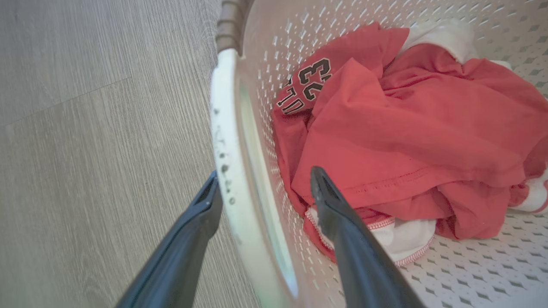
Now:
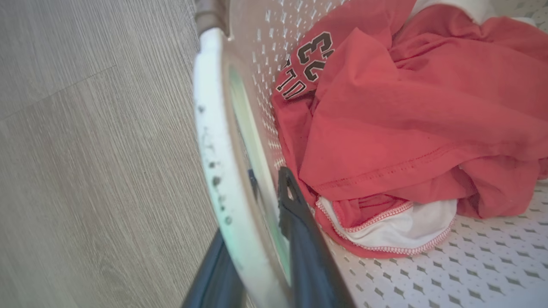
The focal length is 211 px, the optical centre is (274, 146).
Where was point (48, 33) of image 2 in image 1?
[69, 45]
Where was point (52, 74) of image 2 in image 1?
[67, 82]
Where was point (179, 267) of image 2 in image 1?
hidden
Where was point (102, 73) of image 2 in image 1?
[116, 84]
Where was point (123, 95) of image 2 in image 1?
[135, 105]
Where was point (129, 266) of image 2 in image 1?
[116, 287]
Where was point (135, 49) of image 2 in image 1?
[151, 63]
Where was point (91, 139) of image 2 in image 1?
[96, 146]
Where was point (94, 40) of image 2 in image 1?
[114, 53]
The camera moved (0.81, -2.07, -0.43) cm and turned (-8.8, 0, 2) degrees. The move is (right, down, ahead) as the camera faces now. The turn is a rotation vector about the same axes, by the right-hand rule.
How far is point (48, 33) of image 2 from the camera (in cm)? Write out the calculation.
In image 1: (69, 45)
Lens distortion: too large to triangulate
Depth ≈ 24.3 cm
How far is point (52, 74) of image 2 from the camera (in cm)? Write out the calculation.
In image 1: (67, 82)
Lens distortion: too large to triangulate
Depth ≈ 24.5 cm
